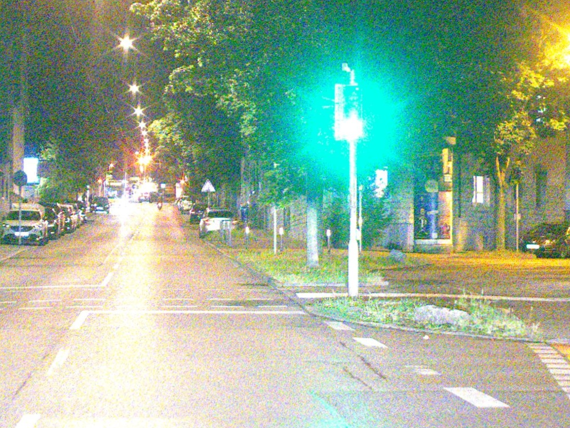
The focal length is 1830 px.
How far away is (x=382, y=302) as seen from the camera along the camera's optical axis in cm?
2847

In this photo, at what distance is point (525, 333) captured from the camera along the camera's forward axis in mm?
22351

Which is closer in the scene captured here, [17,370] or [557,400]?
[557,400]

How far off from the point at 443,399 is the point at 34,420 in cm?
344

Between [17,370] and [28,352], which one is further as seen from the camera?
[28,352]

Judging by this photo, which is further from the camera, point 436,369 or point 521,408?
point 436,369

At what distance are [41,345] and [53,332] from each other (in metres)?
1.84

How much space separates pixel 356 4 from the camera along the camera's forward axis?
35.6 metres

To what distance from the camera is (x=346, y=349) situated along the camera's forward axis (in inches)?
784

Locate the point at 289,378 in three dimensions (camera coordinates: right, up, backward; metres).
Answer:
(0.05, -1.48, -16.60)

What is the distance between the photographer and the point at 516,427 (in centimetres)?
1279

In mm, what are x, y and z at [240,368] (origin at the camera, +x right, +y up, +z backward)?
(-420, -1449, -17289)

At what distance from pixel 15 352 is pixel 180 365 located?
92.1 inches

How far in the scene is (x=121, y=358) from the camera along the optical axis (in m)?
18.3

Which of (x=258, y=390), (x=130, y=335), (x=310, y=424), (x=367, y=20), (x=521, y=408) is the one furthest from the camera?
(x=367, y=20)

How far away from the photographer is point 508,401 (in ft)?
47.6

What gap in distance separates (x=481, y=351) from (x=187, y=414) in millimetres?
7401

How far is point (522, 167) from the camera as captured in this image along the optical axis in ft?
232

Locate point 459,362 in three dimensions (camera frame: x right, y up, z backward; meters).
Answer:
(1.75, -1.48, -18.44)

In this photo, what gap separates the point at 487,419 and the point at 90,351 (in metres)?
6.72

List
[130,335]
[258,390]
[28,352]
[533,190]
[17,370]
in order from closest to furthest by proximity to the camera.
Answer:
1. [258,390]
2. [17,370]
3. [28,352]
4. [130,335]
5. [533,190]

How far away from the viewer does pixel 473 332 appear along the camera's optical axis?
22783 mm

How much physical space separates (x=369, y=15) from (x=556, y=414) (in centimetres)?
2318
